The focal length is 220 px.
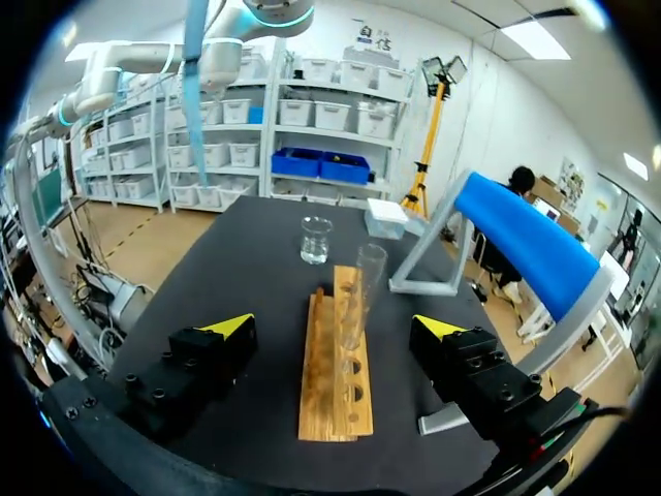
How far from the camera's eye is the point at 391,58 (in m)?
1.632

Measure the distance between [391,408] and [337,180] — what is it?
1.753 meters

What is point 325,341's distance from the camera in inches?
11.49

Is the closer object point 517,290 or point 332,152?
point 517,290

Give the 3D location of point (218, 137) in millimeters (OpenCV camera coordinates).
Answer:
(-1328, -1175, 2029)

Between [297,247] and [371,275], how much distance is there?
368mm

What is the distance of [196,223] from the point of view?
6.204ft

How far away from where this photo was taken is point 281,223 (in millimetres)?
598

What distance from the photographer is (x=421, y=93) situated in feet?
5.917

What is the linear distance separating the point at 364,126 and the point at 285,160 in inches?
28.13

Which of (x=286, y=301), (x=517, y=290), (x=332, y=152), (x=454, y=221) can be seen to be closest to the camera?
(x=286, y=301)

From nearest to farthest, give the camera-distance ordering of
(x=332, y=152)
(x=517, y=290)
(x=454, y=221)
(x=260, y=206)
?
(x=260, y=206) < (x=517, y=290) < (x=332, y=152) < (x=454, y=221)

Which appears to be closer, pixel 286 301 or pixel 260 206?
pixel 286 301

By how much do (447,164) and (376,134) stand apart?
1.119 m

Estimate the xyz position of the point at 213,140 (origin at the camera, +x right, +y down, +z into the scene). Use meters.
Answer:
(-1.404, -1.166, 2.038)

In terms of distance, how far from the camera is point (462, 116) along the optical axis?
1900mm

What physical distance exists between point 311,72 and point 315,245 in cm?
174.5

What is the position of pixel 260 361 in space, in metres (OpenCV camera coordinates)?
(-0.104, 0.168, 0.260)

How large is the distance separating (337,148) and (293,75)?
36.50 inches

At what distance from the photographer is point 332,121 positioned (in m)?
1.615

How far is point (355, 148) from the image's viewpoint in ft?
7.274

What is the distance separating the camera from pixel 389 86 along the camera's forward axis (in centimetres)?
143.9

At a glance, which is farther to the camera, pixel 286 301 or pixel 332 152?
pixel 332 152
